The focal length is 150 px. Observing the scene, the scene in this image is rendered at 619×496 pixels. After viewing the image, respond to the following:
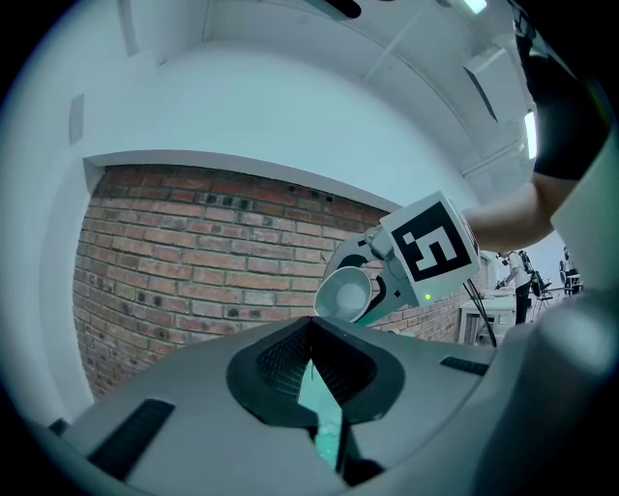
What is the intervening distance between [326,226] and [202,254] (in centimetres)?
51.2

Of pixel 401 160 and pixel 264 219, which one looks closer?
pixel 264 219

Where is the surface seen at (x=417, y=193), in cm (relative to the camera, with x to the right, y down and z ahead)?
(67.4, -33.8, 77.5)

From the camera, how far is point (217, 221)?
0.492 meters

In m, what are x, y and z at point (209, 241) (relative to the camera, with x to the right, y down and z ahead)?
(-0.365, -0.018, 0.470)

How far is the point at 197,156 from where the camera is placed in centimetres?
39.3

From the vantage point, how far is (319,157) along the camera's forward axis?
21.06 inches

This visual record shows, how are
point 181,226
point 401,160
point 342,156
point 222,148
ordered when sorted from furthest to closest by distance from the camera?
point 401,160 → point 342,156 → point 181,226 → point 222,148

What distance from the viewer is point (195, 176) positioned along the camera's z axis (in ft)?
1.583

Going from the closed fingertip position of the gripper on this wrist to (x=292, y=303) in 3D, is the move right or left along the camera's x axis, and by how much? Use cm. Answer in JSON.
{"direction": "left", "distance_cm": 7.6}

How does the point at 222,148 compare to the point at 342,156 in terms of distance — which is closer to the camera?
the point at 222,148

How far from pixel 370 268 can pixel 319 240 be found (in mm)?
307

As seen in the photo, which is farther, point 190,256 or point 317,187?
point 317,187

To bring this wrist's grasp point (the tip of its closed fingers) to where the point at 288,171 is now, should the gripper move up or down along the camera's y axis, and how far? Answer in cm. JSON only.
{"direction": "up", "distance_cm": 33.1}

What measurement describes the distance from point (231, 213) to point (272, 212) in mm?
159

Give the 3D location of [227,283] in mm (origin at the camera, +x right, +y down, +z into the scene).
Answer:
(-290, 129, 468)

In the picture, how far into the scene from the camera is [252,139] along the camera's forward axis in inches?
17.62

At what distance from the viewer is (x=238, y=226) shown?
0.517 metres

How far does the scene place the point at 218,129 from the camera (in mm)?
404

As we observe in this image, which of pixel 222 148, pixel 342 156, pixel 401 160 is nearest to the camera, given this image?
pixel 222 148

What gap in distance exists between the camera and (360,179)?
0.591 meters

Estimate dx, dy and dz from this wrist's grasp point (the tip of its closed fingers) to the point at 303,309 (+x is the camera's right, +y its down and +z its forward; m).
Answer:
(-0.036, 0.191, 0.434)

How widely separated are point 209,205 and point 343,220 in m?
0.589

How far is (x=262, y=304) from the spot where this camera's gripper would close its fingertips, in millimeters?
453

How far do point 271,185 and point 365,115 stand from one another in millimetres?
843

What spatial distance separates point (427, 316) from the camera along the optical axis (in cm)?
82.9

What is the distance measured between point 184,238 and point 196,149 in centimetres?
31.6
